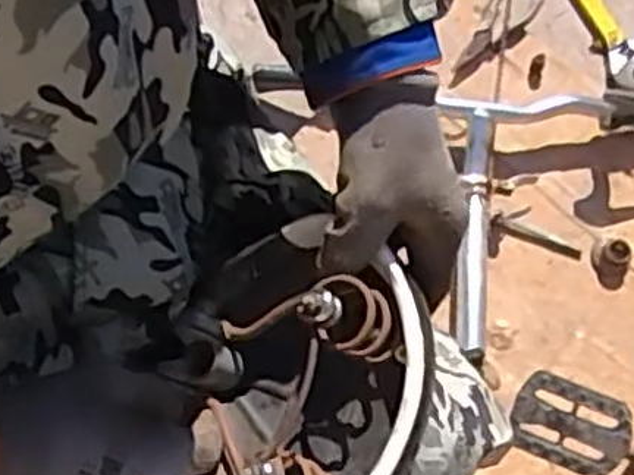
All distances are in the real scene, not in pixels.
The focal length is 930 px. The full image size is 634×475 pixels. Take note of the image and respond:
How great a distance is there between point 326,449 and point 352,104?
7.71 inches

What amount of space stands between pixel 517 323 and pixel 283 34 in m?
0.667

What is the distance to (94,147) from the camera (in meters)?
0.356

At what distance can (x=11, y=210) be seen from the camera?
0.345m

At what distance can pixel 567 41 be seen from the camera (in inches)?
48.15

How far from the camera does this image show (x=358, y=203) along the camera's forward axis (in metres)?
0.494

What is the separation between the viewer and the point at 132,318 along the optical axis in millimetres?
534

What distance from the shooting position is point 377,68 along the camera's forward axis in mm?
483

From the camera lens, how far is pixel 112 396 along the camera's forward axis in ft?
1.467

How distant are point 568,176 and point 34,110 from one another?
36.17 inches

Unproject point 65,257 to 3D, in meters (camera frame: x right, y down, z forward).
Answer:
(-0.140, 0.011, 0.499)

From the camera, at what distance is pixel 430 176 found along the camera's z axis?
507 mm

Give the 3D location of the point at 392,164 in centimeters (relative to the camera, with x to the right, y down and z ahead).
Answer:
(3.7, -3.7, 49.5)

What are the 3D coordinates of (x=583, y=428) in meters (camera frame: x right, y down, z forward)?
(0.226, 0.167, 0.829)

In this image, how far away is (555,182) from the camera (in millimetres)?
1143
